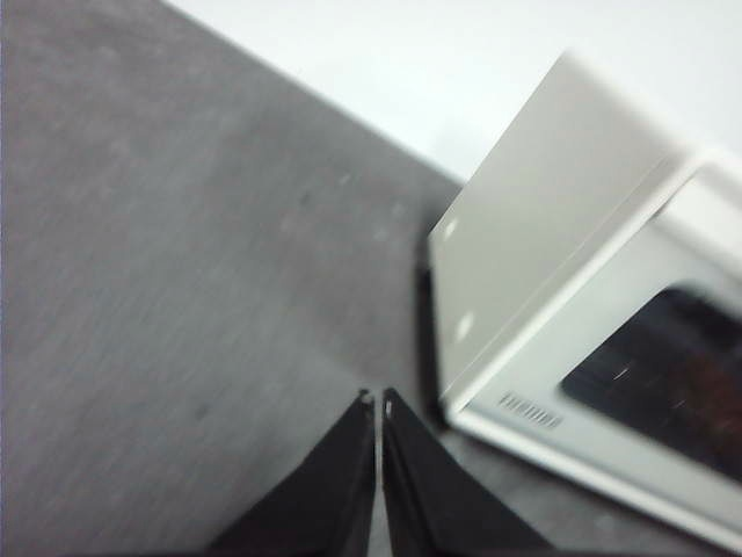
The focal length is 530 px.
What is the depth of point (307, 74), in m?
0.668
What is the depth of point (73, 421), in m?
0.213
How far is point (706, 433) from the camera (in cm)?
31.0
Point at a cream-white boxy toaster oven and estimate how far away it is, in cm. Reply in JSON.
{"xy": [586, 252], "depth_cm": 24.6}
